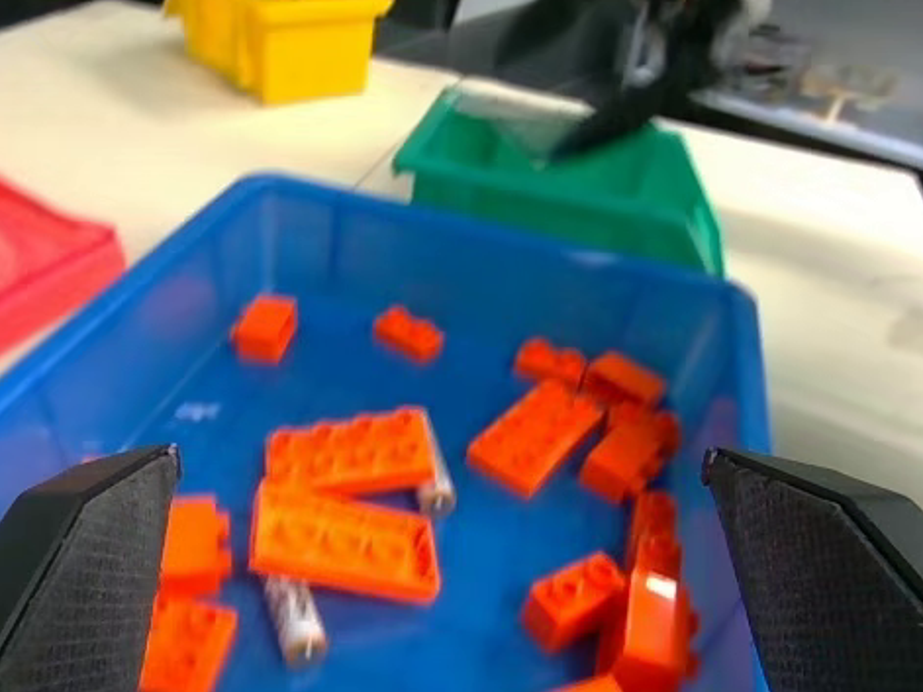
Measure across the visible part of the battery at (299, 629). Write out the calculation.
Physical size ≈ 2.7 cm
Edge pixels: (284, 578), (309, 663)
Apparent size = √((309 - 284)² + (663 - 578)²) = 89 px
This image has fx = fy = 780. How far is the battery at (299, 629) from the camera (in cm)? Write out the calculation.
Distance from the camera = focal length · physical size / apparent size = 780 · 2.7 / 89 = 23.7 cm
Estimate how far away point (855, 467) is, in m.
0.341
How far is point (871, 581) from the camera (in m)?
0.068
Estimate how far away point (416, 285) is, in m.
0.367
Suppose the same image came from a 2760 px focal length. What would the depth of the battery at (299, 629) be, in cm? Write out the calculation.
Distance from the camera = focal length · physical size / apparent size = 2760 · 2.7 / 89 = 83.7 cm
